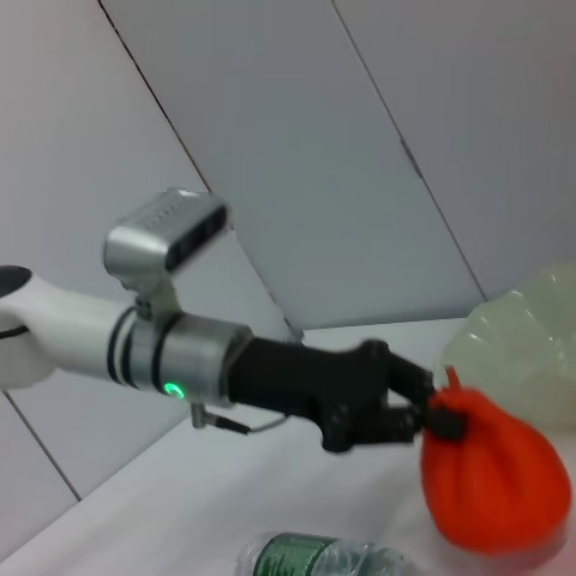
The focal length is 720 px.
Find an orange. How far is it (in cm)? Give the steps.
Location: (496, 478)
Edge pixels: (424, 437), (556, 530)
Span in the image = √((556 − 424)² + (530 − 437)²) = 161 px
Actual span ≈ 8.6 cm
Distance from the camera = focal length × actual span ÷ span in the image = 720 × 8.6 ÷ 161 = 38.5 cm
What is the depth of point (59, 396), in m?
0.944
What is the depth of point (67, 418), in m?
0.949
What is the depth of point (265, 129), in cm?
91.3
